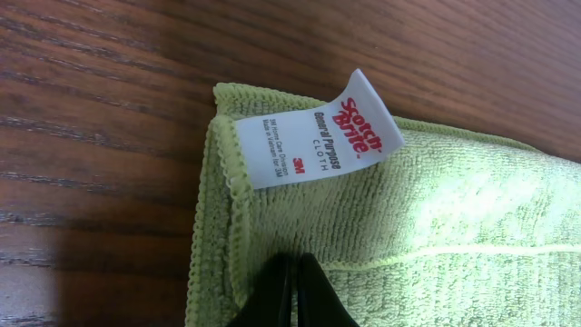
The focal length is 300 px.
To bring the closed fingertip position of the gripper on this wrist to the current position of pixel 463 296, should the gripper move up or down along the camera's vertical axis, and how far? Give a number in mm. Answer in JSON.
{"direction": "down", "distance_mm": 26}

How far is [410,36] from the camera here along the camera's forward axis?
0.132m

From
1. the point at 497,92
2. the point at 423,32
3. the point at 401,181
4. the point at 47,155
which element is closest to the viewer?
the point at 47,155

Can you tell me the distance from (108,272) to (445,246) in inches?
4.94

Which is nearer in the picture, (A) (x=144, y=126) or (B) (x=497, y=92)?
(A) (x=144, y=126)

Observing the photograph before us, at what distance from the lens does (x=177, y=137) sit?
3.42 inches

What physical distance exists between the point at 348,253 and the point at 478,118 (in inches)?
4.19

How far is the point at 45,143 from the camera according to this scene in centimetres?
7.3

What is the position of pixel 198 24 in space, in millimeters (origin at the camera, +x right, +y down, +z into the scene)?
(-29, -43, 91)

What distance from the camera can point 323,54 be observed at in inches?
4.37

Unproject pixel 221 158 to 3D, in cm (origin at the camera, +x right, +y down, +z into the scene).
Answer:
(-2.0, -0.2, 8.5)

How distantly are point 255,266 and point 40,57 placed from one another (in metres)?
0.079

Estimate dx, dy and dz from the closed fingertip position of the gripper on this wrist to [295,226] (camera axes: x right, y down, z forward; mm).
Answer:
(2, -13, 0)

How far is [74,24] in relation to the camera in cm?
7.7

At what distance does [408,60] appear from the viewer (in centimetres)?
13.1

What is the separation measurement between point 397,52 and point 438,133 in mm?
40

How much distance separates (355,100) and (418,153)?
1.52 inches

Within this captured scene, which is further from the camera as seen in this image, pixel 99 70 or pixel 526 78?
pixel 526 78

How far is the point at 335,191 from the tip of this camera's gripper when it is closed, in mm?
29

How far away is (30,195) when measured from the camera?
71 millimetres

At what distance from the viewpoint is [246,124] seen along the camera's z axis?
0.088 meters

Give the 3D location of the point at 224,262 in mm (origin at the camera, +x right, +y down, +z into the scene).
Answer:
(-20, 29, 88)

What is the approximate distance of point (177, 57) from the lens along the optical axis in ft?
0.287

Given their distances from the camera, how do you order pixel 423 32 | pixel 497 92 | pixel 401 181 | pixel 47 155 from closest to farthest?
1. pixel 47 155
2. pixel 401 181
3. pixel 423 32
4. pixel 497 92

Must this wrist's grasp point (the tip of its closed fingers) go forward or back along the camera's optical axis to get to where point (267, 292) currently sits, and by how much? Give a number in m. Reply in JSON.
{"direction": "back", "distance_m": 0.028}

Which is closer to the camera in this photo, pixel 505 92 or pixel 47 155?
pixel 47 155
